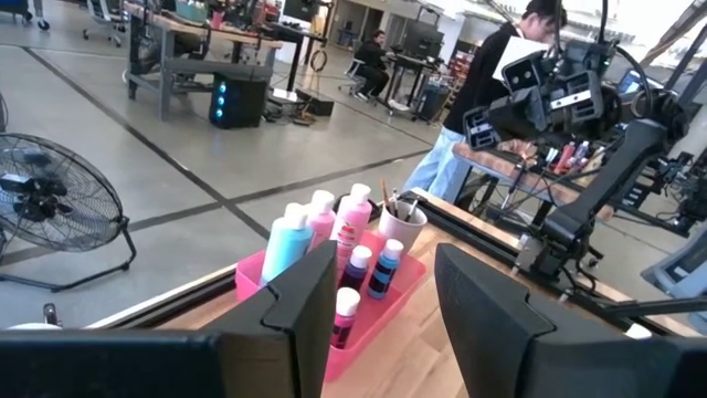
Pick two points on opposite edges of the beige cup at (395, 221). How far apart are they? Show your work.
Actual span: about 7.4 cm
Edges: (382, 213), (417, 236)
Span in pixels = sqrt((417 - 382)^2 + (236 - 213)^2) = 42 px
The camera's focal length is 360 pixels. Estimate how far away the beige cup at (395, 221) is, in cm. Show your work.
Distance from the camera = focal length * actual span / span in pixels = 360 * 7.4 / 42 = 63.4 cm
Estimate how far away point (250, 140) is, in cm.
344.6
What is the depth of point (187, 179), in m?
2.473
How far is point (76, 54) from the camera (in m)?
4.168
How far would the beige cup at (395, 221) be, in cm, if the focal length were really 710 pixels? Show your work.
Distance from the camera = focal length * actual span / span in pixels = 710 * 7.4 / 42 = 125.1 cm
